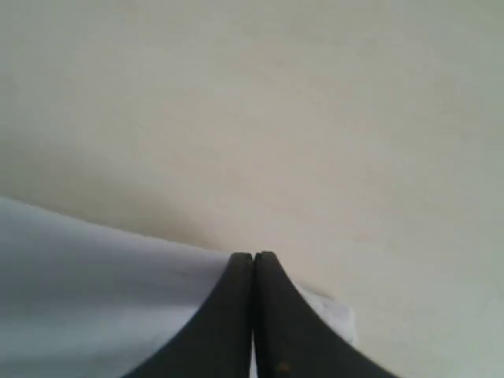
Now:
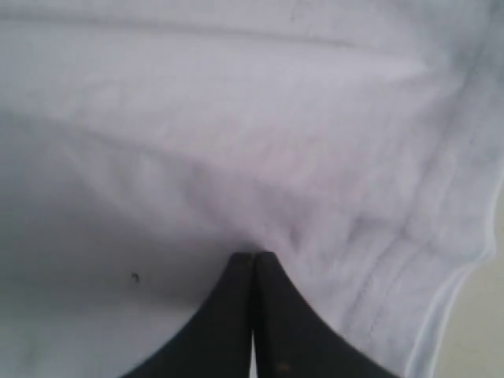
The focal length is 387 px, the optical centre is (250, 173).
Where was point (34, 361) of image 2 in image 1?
out of view
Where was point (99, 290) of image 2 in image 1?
out of view
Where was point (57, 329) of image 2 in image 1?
out of view
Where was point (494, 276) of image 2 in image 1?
out of view
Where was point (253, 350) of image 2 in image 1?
on the gripper
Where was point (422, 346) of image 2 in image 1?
out of view
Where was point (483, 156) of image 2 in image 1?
out of view
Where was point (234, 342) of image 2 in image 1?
on the gripper
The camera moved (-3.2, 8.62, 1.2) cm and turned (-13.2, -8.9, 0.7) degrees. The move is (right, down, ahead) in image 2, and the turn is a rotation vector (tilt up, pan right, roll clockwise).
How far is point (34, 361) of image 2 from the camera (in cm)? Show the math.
Match in image 1: out of view, so can't triangulate
Estimated depth ≈ 12.6 cm
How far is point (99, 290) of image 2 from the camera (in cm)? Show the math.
Match in image 1: out of view, so can't triangulate
Estimated depth ≈ 12.7 cm
